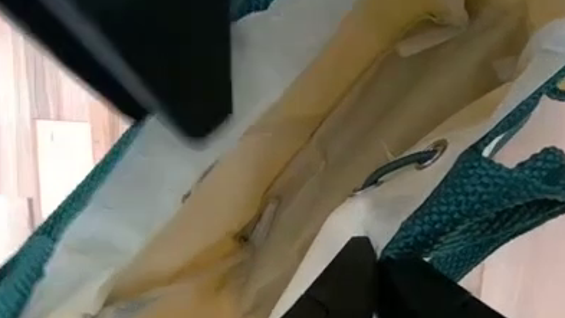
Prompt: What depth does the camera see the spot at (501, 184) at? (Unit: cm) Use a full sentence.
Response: Measured from the camera, the spot at (501, 184) is 9.0 centimeters away.

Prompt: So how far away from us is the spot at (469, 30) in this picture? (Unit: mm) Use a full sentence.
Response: Looking through the camera, the spot at (469, 30) is about 195 millimeters away.

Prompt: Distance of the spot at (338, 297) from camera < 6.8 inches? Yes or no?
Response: yes

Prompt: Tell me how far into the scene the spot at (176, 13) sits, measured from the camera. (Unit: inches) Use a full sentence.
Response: The z-distance from the camera to the spot at (176, 13) is 3.0 inches.

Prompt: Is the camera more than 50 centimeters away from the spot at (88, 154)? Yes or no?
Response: no

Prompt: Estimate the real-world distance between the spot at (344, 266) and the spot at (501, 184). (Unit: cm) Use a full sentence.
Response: distance from the spot at (344, 266) to the spot at (501, 184) is roughly 3.6 centimeters

